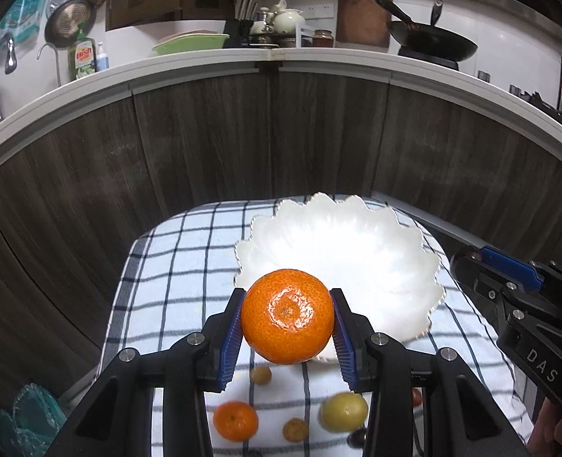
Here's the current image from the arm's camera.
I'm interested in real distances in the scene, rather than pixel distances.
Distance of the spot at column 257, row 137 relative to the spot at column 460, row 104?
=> 616 mm
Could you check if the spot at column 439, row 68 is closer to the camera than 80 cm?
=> Yes
